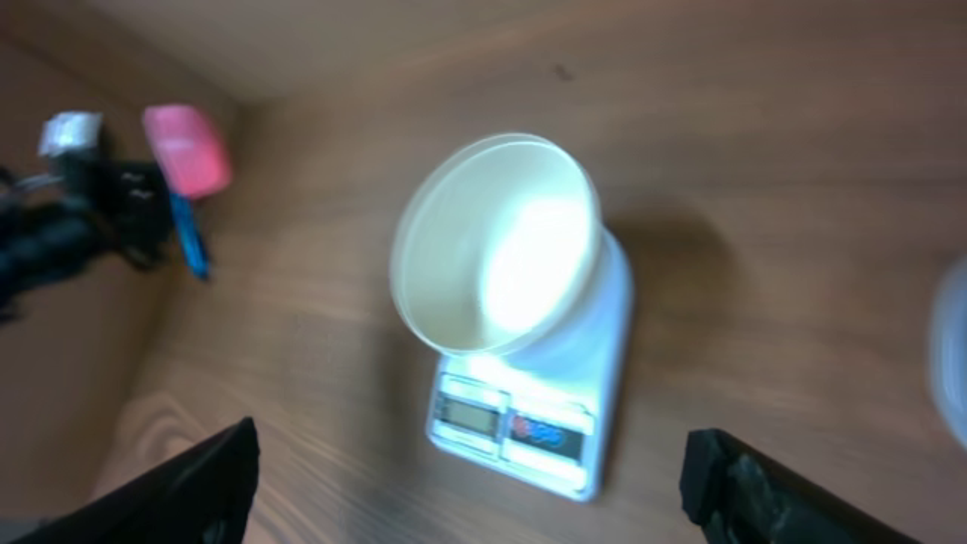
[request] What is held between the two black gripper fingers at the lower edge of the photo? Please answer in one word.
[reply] Nothing
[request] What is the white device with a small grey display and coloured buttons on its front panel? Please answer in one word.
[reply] Scale
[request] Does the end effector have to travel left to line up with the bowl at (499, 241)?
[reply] No.
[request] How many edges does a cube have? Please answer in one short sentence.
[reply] A cube has twelve edges.
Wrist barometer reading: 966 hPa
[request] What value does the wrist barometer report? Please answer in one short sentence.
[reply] The wrist barometer reports 966 hPa.
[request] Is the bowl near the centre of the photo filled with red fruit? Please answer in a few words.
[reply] No, it is not.
